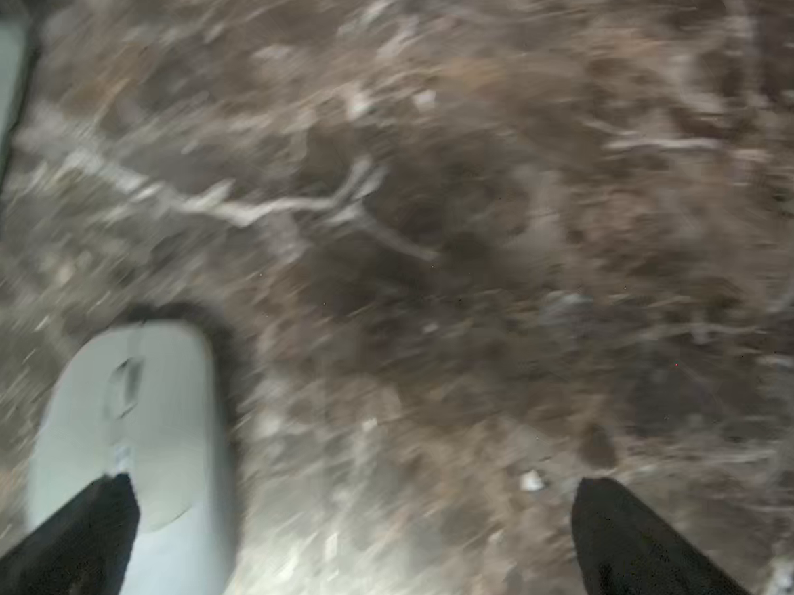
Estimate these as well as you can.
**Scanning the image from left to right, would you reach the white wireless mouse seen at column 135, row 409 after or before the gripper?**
before

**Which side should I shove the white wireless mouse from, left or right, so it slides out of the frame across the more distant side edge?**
left

